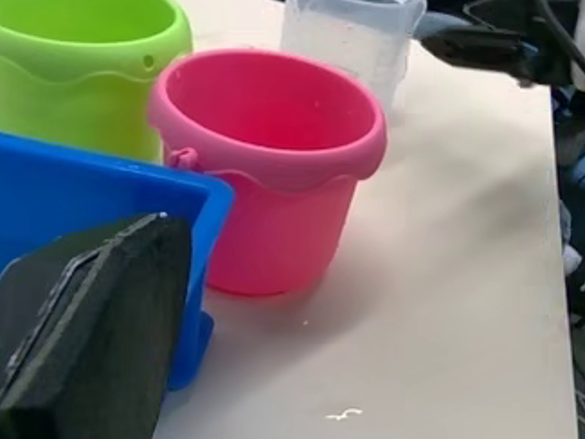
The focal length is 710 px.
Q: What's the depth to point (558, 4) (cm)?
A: 41.7 cm.
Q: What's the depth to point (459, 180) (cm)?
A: 46.1 cm.
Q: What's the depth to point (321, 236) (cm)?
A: 33.6 cm.
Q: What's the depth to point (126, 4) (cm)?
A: 41.0 cm.
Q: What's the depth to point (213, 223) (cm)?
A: 26.6 cm.
